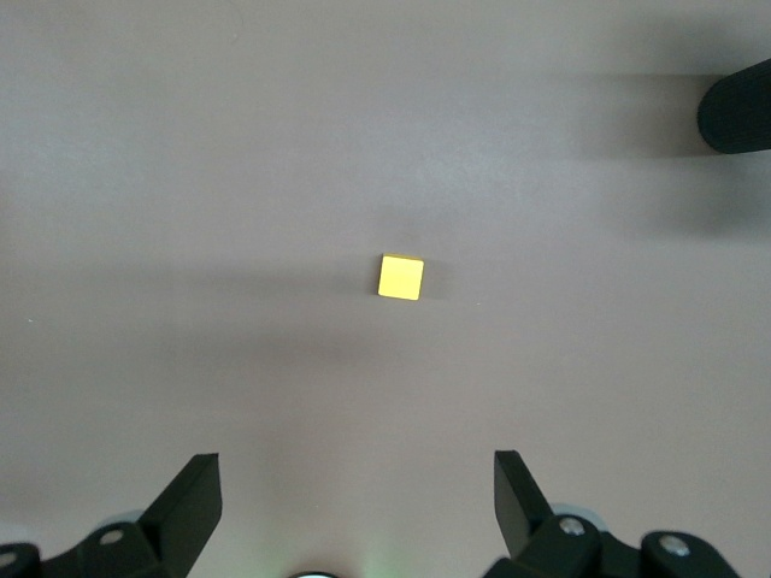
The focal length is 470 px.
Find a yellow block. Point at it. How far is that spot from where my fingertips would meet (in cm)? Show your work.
Where the fingertips would meet: pixel (357, 460), depth ≈ 16.4 cm
Yellow block: pixel (401, 277), depth ≈ 57.3 cm
Forward = object depth - fingertip depth = 57.3 - 16.4 = 40.9 cm
Right of the fingertips ≈ 2.7 cm
Down from the fingertips ≈ -7.6 cm
Distance = sqrt(forward^2 + right^2 + down^2) = sqrt(40.9^2 + 2.7^2 + (-7.6)^2) = 41.7 cm
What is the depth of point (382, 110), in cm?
58.0
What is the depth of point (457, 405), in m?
0.65
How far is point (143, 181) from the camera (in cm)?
59.9
